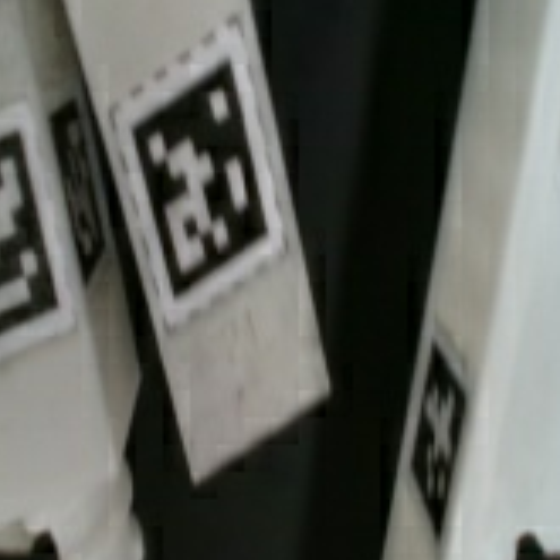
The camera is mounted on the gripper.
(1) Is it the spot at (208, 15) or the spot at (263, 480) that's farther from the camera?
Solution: the spot at (263, 480)
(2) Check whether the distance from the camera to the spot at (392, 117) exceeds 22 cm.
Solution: no
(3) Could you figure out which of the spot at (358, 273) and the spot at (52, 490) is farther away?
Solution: the spot at (358, 273)
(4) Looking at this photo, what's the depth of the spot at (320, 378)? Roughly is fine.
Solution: around 11 cm
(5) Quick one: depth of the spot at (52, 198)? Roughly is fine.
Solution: around 10 cm
